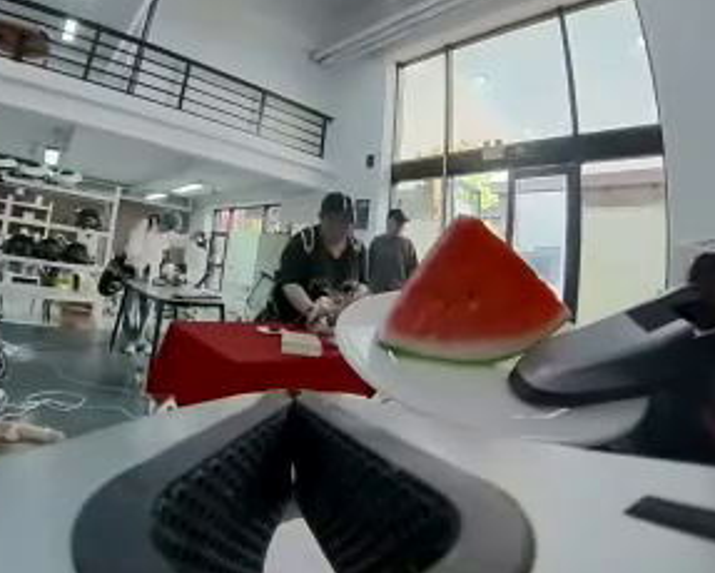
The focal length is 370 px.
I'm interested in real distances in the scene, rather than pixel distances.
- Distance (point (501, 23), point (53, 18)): 19.0 ft
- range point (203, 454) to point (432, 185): 17.3 ft
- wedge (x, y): (472, 297)
